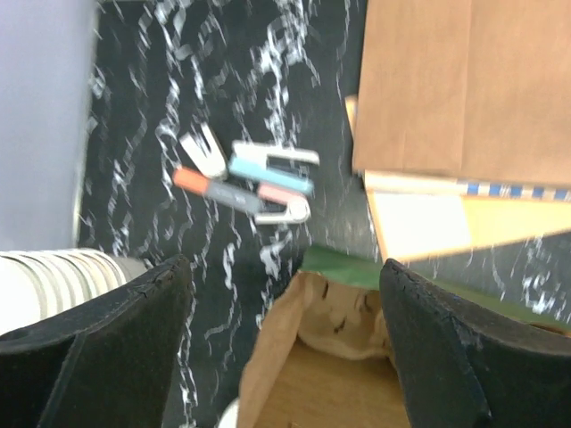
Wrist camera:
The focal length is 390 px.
Say the depth of the spot at pixel (x=152, y=287).
A: 4 inches
B: 8 inches
C: 14 inches
Answer: A
Straight-line distance, the spot at pixel (x=181, y=118) to the spot at pixel (x=516, y=54)?
A: 9 inches
B: 5 inches
C: 28 inches
D: 16 inches
Answer: D
Along the viewing direction, how far away is the spot at pixel (x=516, y=54)?
A: 29 inches
B: 17 inches
Answer: B
Figure out the depth difference between the spot at pixel (x=376, y=193) and the closer spot at pixel (x=425, y=376)
A: 4 inches
B: 9 inches
C: 6 inches
D: 14 inches
Answer: D
Could you work out the distance between the spot at pixel (x=152, y=287) and the spot at pixel (x=425, y=376)?
A: 2 inches
B: 3 inches
Answer: B
